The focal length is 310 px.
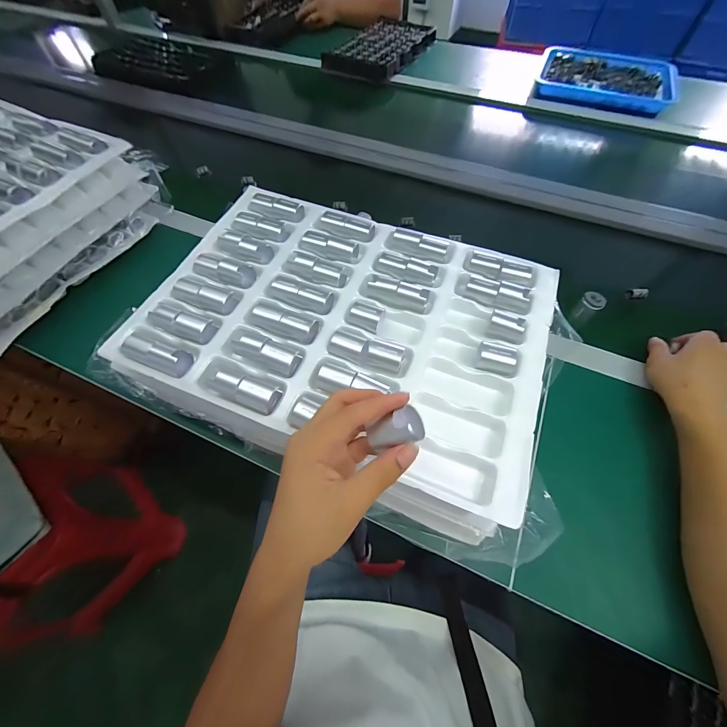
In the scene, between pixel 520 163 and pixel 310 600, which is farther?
pixel 520 163

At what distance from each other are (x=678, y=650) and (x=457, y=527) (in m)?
0.226

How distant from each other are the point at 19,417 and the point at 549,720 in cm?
143.2

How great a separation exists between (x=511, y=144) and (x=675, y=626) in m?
1.945

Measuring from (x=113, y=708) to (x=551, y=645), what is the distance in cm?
120.5

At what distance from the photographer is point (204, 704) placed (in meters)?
0.259

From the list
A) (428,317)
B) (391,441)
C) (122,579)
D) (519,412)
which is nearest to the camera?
(391,441)

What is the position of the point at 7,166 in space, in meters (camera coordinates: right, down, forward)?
(-0.473, -0.263, 0.418)

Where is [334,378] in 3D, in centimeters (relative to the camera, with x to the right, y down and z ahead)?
(-2.9, 1.5, 31.4)

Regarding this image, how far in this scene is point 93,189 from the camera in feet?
1.533

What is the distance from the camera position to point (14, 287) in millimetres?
422

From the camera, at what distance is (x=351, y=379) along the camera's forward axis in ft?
1.024

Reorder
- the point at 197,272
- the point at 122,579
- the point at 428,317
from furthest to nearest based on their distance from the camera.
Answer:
1. the point at 122,579
2. the point at 197,272
3. the point at 428,317

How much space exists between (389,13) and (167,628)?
2.152m

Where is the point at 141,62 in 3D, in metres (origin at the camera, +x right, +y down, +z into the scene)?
(-0.632, -0.859, 0.895)

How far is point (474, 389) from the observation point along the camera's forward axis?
0.324 metres

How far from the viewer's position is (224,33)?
1.005 meters

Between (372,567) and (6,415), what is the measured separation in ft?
2.991

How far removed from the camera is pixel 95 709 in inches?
34.11

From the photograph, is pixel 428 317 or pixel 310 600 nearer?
pixel 428 317

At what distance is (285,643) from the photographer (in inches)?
10.37

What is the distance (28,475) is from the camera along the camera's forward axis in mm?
720

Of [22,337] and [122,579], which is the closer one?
[22,337]
